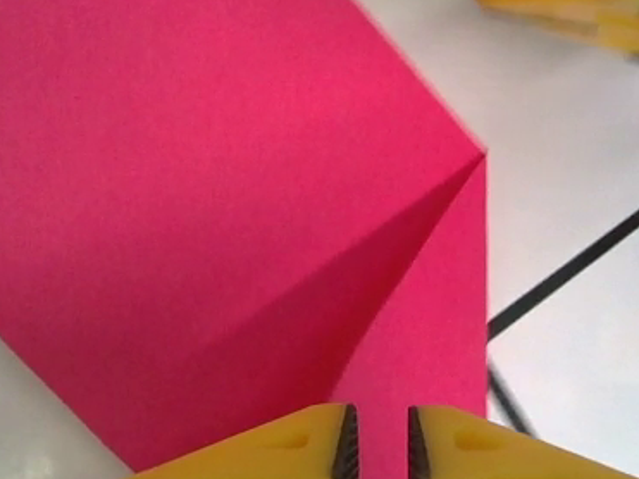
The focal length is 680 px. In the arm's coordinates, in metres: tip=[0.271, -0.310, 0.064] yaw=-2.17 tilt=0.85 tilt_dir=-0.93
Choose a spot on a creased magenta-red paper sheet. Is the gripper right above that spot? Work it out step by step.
Creased magenta-red paper sheet: at (126, 114)
Where the gripper would land: (293, 432)
Offset right in the picture ≈ -0.040 m
Offset up in the picture ≈ 0.065 m
Picture right, in the arm's axes = (cos(yaw), sin(yaw)) = (cos(-2.17), sin(-2.17)) = (-0.564, -0.826)
Picture up, in the arm's axes = (-sin(yaw), cos(yaw)) = (0.826, -0.564)
Move = offset right · picture right + offset up · picture up = -0.040 · (-0.564, -0.826) + 0.065 · (0.826, -0.564) = (0.076, -0.004) m
New position = tip + move = (0.271, -0.310) + (0.076, -0.004) = (0.347, -0.314) m
Distance to move = √(0.076² + (-0.004)²) = 0.076 m
Lined up (within 0.02 m)? 0.076 ≥ 0.02, so no
